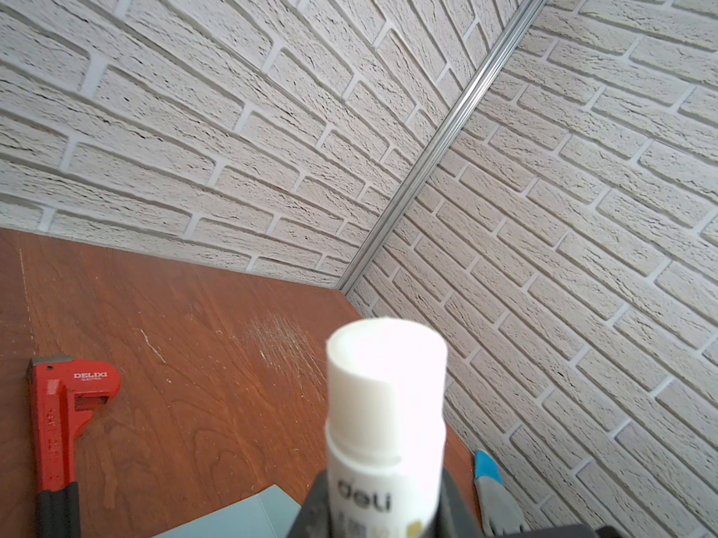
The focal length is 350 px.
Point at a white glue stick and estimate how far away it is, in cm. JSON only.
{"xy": [388, 356], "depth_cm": 6.4}
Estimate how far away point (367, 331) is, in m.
0.070
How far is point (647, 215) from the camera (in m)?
0.600
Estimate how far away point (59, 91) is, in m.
0.395
